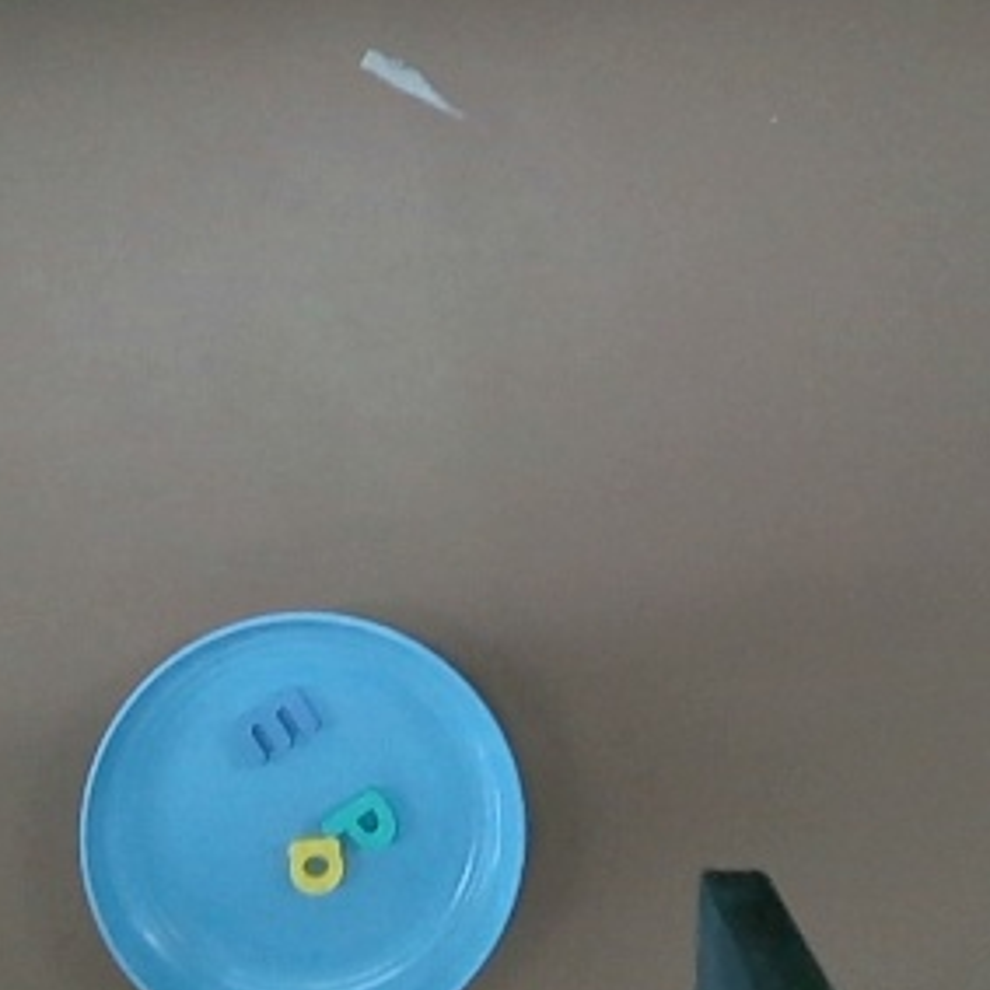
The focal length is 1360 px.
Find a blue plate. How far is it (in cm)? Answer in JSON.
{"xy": [288, 715], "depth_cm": 62.2}
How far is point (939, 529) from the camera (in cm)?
63.9
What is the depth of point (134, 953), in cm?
59.9
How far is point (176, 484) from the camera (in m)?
0.627
